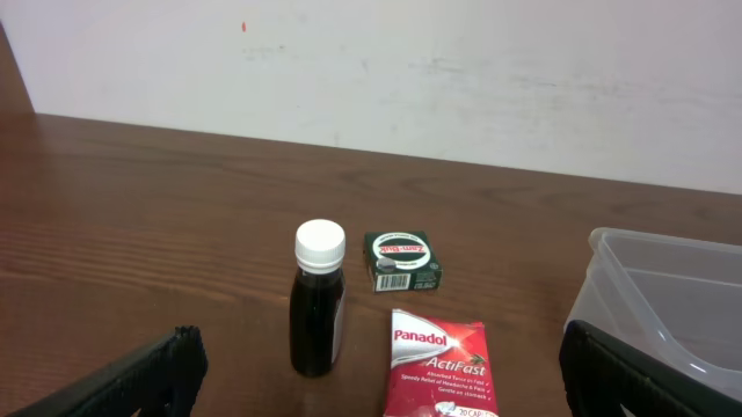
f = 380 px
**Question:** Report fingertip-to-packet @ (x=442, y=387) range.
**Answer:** roughly 6.5 inches

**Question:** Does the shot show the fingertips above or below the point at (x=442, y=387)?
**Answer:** above

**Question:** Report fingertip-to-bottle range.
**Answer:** roughly 5.4 inches

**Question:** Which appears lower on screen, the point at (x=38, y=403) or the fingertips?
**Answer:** the point at (x=38, y=403)

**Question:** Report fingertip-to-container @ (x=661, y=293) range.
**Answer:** roughly 12.9 inches

